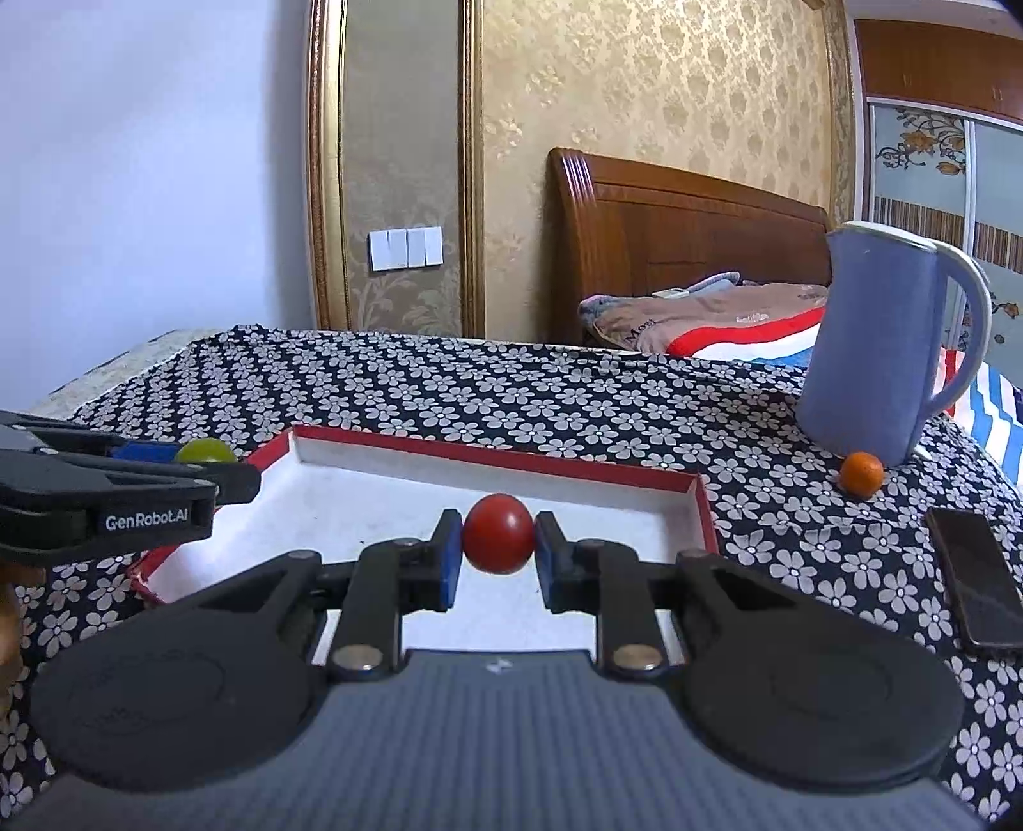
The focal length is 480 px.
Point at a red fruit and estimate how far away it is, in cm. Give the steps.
Pixel: (499, 523)
Edge pixels: (498, 494), (498, 573)
Apparent span = 573 - 494 = 79 px
Actual span ≈ 2.3 cm
Distance = focal length · actual span / apparent span = 480 · 2.3 / 79 = 14.0 cm
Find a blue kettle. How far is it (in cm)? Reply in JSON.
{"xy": [868, 388], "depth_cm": 36.5}
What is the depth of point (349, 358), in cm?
61.7
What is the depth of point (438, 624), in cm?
24.2
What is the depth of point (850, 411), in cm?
38.2
